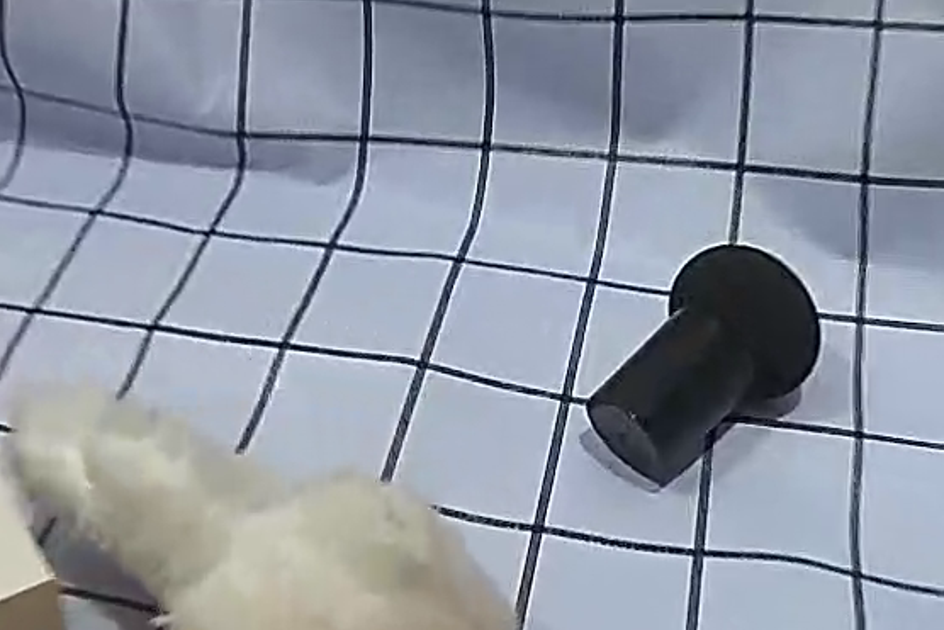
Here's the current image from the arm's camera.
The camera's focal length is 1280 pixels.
[request] To stop the black knob from being pushed sideways into the plush toy, which side of the black knob should a stopper go on, left or right, as the camera sees it?
[reply] left
[request] Where would you grab the black knob, its right or left side, to pull it out toward the nearest side edge of the image?
[reply] right
[request] To put the plush toy dead centre, is aiming the camera a bit more to the right the correct fix?
[reply] no
